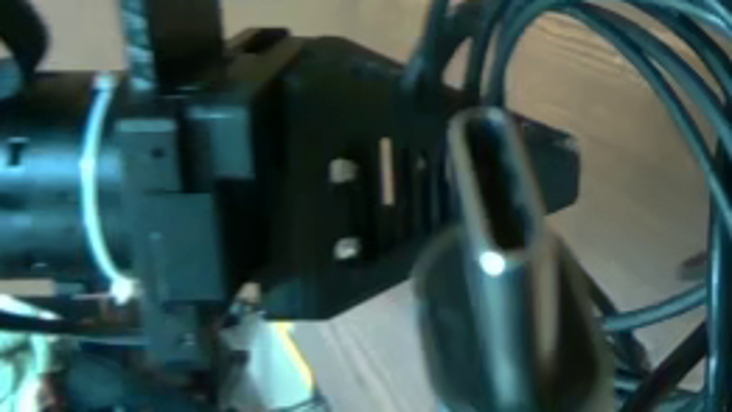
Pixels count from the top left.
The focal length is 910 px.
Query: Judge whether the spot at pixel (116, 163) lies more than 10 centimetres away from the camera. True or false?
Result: True
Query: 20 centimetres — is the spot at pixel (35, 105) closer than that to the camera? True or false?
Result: False
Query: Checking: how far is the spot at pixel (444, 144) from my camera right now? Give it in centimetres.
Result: 23.7 centimetres
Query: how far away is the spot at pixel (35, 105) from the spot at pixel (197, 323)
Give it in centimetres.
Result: 7.2 centimetres
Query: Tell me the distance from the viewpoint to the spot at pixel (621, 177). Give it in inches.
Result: 20.2 inches
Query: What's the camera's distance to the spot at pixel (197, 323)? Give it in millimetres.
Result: 225 millimetres
